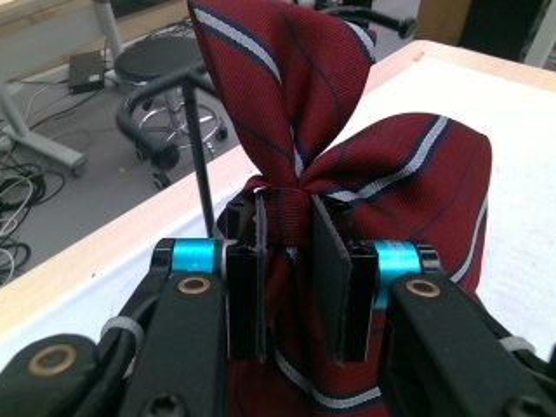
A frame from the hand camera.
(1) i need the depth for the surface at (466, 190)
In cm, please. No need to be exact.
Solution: 10 centimeters
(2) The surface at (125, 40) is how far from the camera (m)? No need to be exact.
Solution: 2.33 meters
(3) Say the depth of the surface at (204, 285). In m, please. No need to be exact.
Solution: 0.07 meters
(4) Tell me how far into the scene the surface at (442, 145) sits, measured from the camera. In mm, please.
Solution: 96 millimeters
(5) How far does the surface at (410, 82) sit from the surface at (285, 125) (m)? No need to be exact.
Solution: 0.55 meters
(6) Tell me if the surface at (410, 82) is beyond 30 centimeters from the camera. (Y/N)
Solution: Y
